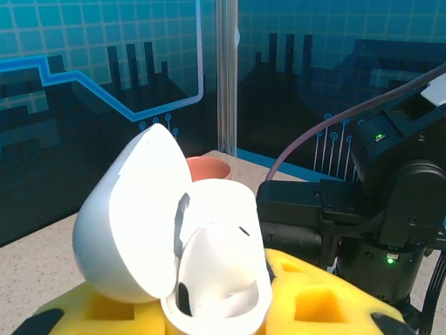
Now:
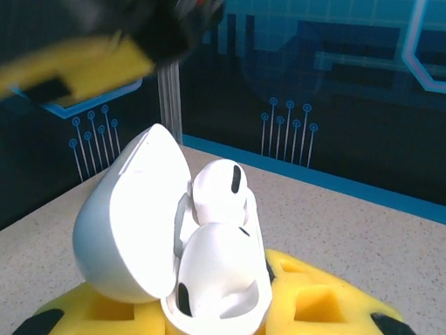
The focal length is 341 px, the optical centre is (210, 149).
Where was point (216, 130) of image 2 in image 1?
[269, 145]
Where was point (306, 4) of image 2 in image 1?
[364, 23]
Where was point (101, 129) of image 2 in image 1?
hidden
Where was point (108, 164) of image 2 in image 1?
hidden
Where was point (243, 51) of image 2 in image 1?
[299, 68]
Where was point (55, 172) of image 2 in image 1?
hidden
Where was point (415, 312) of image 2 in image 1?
out of view
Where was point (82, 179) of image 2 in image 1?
hidden
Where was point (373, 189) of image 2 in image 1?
hidden
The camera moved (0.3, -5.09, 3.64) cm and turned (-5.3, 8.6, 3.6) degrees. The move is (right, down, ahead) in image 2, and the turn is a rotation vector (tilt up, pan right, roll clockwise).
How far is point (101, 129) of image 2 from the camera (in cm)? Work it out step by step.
Same point in image 1: hidden, so can't triangulate
Estimated depth ≈ 71.9 cm
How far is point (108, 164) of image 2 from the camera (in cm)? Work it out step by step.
Same point in image 1: hidden, so can't triangulate
Estimated depth ≈ 75.9 cm
